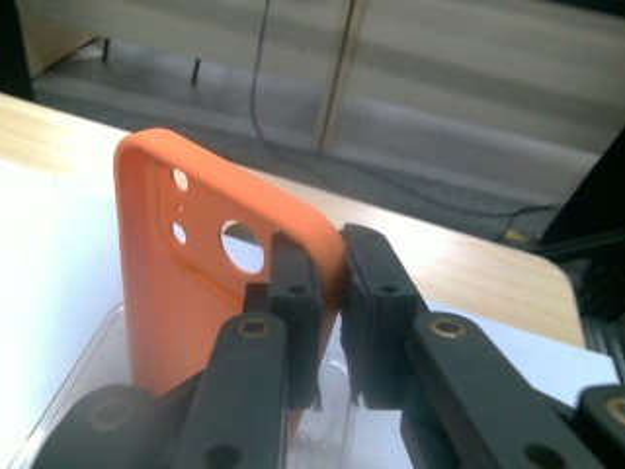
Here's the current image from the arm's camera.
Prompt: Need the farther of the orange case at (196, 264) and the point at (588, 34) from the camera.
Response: point at (588, 34)

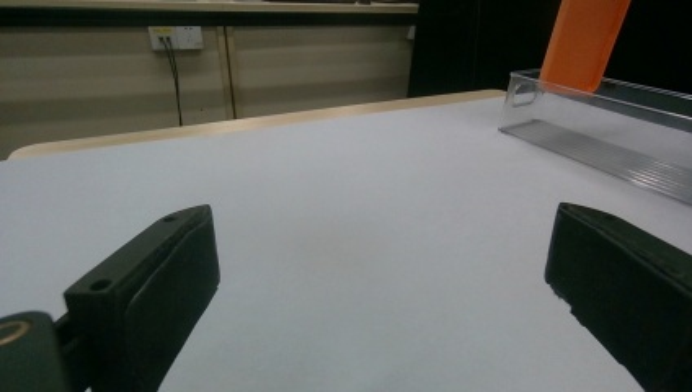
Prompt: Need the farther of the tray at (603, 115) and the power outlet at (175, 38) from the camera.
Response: power outlet

